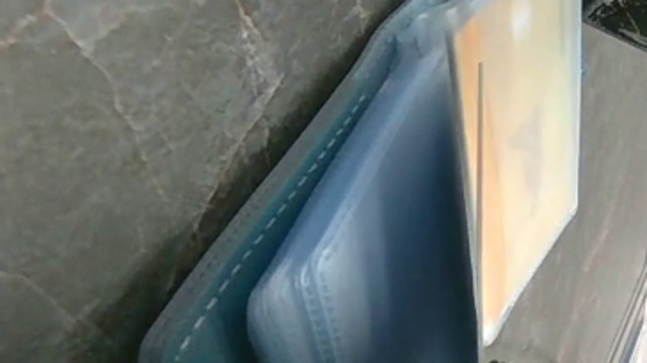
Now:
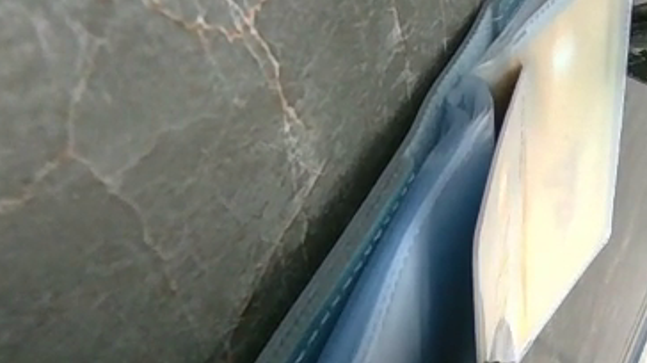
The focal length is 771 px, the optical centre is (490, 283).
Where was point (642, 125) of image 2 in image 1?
[612, 117]
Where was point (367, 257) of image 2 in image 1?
[322, 162]
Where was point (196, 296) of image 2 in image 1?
[165, 172]
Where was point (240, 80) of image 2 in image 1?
out of view
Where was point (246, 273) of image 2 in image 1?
[211, 163]
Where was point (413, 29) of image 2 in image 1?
out of view
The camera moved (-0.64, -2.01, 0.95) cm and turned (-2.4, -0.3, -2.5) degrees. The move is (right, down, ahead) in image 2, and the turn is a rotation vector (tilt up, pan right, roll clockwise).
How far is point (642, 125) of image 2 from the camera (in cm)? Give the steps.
Match in image 1: (612, 117)
Lens distortion: small
Without the rotation = (612, 117) rotated by (2.4, 0.3, 2.5) degrees = (625, 88)
Shift in y = 88 - 125 = -37 px
Pixels from centre = 88 - 283 = -195 px
Depth = (focal length * move down - pixels from centre * move ahead) / shift = (771 * (-2.01) - (-195) * 0.95) / (-37) = (-1549.71 - (-185.25)) / (-37) = -1364.46 / (-37) = 36.9 cm
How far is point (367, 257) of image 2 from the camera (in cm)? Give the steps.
Match in image 1: (322, 162)
Lens distortion: small
Without the rotation = (322, 162) rotated by (2.4, 0.3, 2.5) degrees = (331, 122)
Shift in y = 122 - 257 = -135 px
Pixels from centre = 122 - 283 = -161 px
Depth = (focal length * move down - pixels from centre * move ahead) / shift = (771 * (-2.01) - (-161) * 0.95) / (-135) = (-1549.71 - (-152.95)) / (-135) = -1396.76 / (-135) = 10.3 cm
